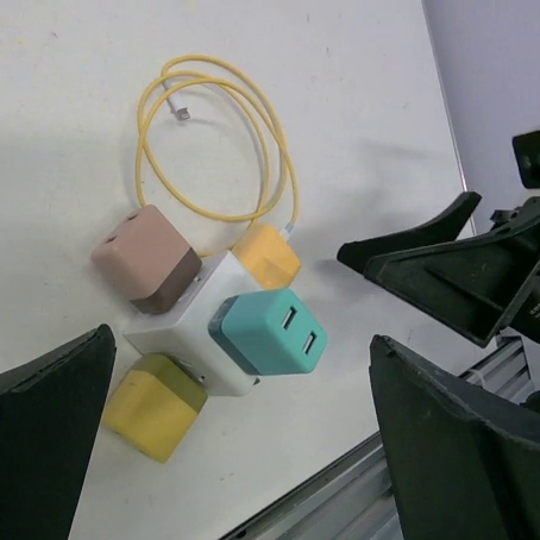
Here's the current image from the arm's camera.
Suppose I rotate this shot 90° clockwise to make it portrait. Will the teal plug at 265,328 sit higher or lower in the frame than the white cube socket?
Answer: Lower
If x-coordinates increased from the right edge toward the left edge, would the yellow plug at 263,251 have a higher x-coordinate than the white cube socket?
Answer: No
